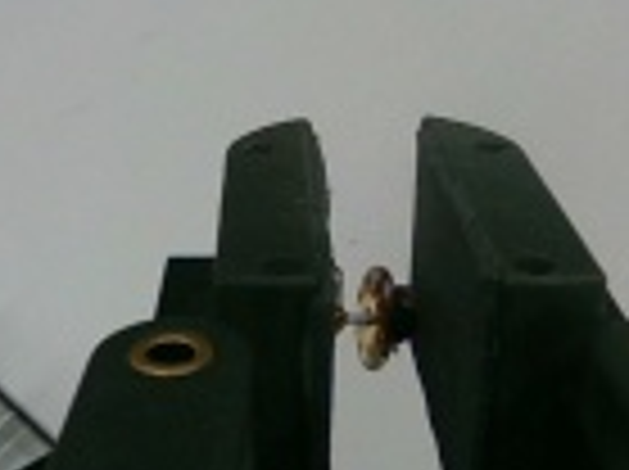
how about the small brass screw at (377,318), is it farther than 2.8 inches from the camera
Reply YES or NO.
YES.
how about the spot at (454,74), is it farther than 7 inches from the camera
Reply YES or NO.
YES.
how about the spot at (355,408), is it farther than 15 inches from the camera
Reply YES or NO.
NO.
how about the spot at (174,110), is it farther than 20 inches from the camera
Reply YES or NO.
NO.
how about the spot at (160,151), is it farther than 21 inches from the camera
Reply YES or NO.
NO.
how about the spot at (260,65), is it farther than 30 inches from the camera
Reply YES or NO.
NO.
